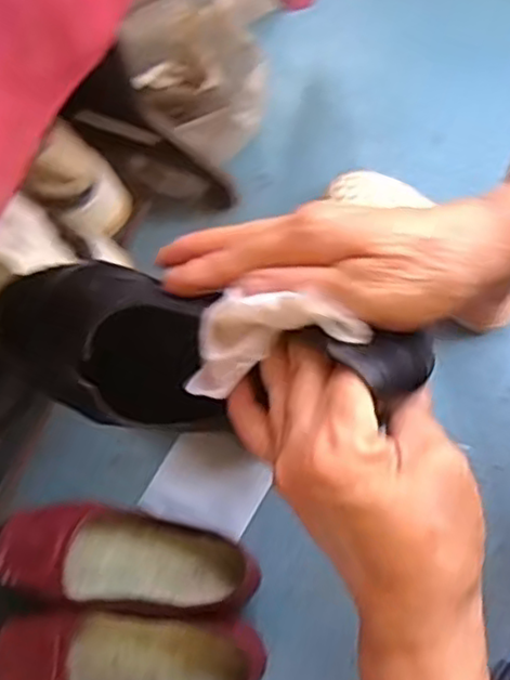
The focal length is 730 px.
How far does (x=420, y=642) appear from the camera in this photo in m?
0.26

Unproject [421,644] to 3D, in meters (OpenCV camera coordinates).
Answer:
(0.058, 0.104, 0.257)

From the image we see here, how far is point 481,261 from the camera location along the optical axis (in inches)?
11.16

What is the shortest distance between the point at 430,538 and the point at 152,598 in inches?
18.86

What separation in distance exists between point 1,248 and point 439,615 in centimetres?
49.2

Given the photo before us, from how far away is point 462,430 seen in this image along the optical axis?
0.75 meters

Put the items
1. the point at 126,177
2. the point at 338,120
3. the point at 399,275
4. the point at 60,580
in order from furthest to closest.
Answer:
the point at 338,120, the point at 126,177, the point at 60,580, the point at 399,275

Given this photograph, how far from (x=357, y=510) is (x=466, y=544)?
0.04 m

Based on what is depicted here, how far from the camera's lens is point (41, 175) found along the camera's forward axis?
2.237 ft

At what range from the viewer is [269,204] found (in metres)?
0.83

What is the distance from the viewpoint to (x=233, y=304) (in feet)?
0.98

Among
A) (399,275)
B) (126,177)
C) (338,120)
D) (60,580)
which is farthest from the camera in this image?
(338,120)

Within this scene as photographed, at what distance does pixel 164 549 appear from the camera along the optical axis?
0.69m

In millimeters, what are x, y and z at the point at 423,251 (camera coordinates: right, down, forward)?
(67, -35, 281)

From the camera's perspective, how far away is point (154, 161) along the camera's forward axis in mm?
773

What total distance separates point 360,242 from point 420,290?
3.1cm

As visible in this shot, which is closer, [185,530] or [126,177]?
[185,530]

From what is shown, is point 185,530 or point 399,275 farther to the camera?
point 185,530

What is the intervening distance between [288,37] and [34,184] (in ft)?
1.25

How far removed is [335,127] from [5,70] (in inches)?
24.85

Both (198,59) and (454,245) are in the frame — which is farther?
(198,59)

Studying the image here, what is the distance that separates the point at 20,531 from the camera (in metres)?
0.66

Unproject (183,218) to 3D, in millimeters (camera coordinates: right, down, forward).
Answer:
(-79, -136, 805)
